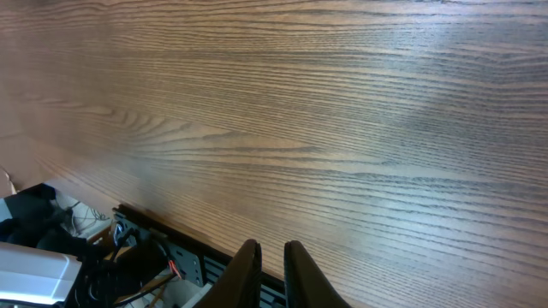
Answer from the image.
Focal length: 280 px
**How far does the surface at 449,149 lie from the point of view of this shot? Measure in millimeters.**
It's about 219 mm away.

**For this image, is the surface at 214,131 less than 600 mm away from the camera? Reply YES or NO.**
YES

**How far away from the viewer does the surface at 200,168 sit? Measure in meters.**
The surface at 200,168 sits about 0.391 m away.

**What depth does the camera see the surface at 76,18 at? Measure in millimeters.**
Roughly 424 mm.

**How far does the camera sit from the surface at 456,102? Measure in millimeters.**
About 205 mm.

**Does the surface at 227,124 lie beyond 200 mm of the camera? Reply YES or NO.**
YES

